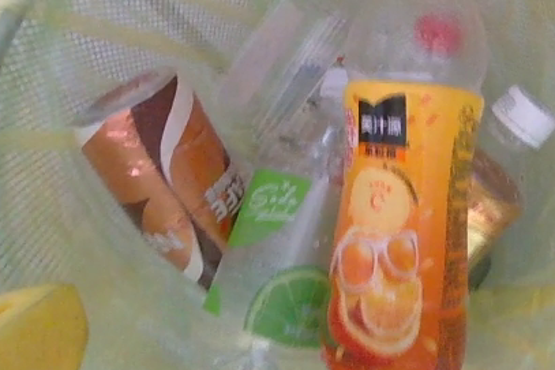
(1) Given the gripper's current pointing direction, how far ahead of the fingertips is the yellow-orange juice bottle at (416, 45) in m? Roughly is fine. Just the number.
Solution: 0.14
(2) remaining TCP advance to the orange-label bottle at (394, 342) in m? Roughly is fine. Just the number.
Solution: 0.08
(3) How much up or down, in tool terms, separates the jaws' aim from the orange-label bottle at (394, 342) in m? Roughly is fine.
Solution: 0.10 down
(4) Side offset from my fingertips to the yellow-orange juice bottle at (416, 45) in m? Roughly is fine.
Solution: 0.03 to the right
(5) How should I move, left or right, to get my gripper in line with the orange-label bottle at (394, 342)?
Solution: right
